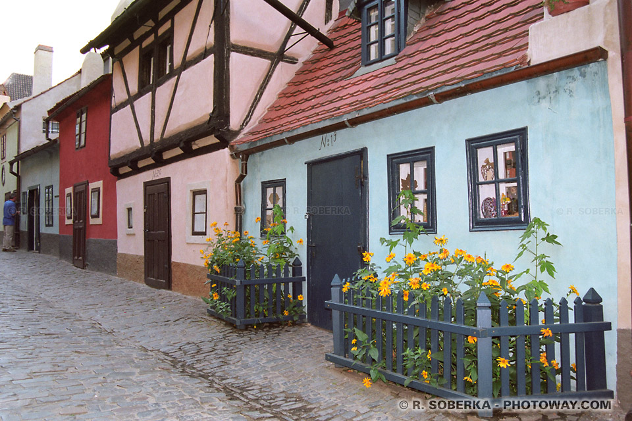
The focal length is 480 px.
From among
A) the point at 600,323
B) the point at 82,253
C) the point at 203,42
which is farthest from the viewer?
the point at 82,253

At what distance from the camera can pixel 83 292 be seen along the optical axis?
9.75 meters

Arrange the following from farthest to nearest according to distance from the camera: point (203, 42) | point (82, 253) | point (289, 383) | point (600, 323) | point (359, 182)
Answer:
point (82, 253) → point (203, 42) → point (359, 182) → point (289, 383) → point (600, 323)

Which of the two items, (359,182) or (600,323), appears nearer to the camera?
(600,323)

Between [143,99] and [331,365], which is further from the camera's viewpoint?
[143,99]

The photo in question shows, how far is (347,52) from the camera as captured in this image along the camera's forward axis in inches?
305

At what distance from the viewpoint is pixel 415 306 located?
3828 mm

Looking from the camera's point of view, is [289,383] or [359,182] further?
[359,182]

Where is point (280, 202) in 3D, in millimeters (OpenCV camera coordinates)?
(-557, -118, 7430)

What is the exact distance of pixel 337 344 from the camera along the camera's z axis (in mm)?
4617

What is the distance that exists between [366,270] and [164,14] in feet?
24.9

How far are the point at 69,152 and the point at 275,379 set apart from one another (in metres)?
14.0

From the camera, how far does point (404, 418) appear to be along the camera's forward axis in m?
3.44

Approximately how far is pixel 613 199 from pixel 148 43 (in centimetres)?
979

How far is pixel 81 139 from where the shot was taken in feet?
48.3

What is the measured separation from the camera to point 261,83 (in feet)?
27.5

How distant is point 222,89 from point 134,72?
13.7 feet

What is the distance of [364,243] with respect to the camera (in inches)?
225

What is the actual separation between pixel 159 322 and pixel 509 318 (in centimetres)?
500

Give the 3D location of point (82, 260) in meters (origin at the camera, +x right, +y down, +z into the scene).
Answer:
(-6.90, 1.49, 14.15)

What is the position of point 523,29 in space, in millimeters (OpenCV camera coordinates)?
(1980, -1735, 4574)

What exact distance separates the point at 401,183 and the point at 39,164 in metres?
18.8

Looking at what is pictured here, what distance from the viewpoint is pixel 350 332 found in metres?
4.45
